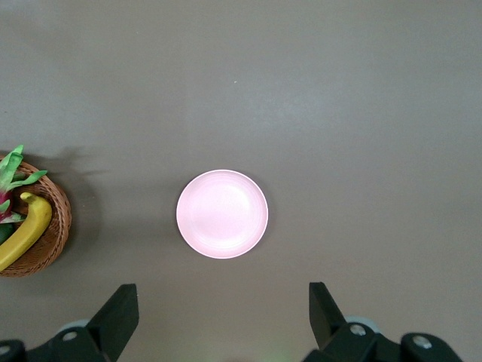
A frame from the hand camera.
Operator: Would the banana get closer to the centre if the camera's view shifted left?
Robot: yes
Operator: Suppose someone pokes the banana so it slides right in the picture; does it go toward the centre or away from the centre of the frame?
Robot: toward the centre
